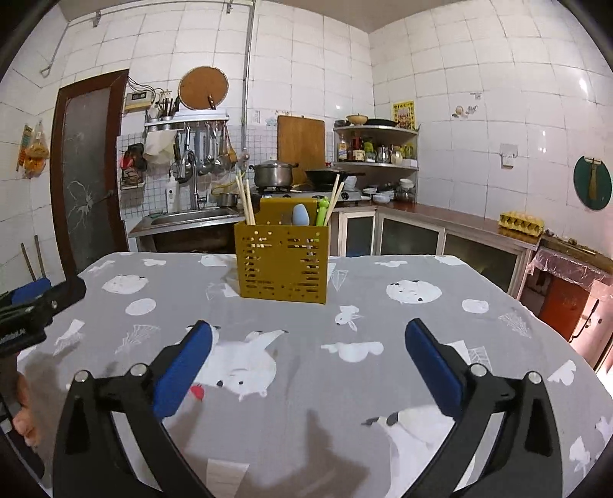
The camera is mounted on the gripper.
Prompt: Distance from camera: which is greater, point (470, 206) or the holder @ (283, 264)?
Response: Point (470, 206) is further.

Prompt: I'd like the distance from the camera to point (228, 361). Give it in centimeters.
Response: Close to 25.0 cm.

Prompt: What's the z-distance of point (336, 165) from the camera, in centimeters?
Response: It's 202.5 cm away.

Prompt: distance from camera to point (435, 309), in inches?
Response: 13.8 in.

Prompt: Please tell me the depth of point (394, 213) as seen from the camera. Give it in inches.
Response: 58.0 in, roughly.

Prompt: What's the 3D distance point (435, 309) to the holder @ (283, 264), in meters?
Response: approx 0.269 m

